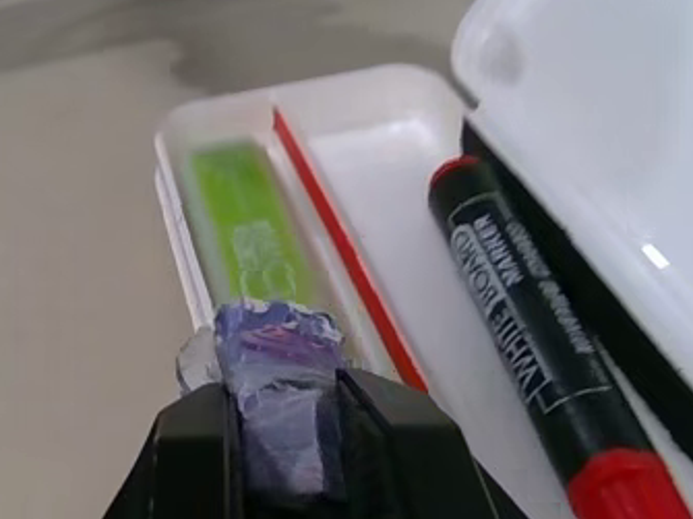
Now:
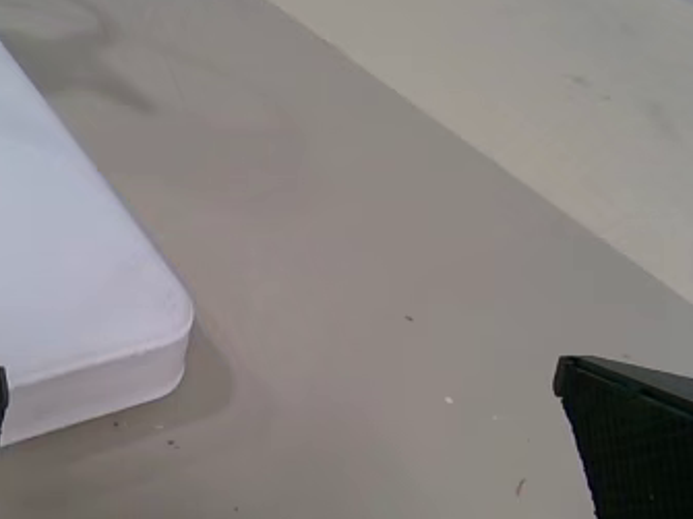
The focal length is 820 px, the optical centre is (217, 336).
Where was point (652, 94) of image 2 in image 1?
out of view
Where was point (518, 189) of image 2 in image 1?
out of view
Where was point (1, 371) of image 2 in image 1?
on the gripper
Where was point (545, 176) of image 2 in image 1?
out of view
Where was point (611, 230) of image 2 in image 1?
out of view
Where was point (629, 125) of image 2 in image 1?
out of view
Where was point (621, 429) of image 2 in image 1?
on the gripper
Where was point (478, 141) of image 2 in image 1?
out of view
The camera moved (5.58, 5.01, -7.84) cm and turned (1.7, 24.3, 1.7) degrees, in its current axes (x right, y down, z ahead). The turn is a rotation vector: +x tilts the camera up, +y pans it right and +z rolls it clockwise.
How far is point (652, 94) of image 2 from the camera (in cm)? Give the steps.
Match in image 1: out of view, so can't triangulate
Depth by eye ≈ 48.1 cm
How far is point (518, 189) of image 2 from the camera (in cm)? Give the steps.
Match in image 1: out of view, so can't triangulate
Depth by eye ≈ 36.7 cm
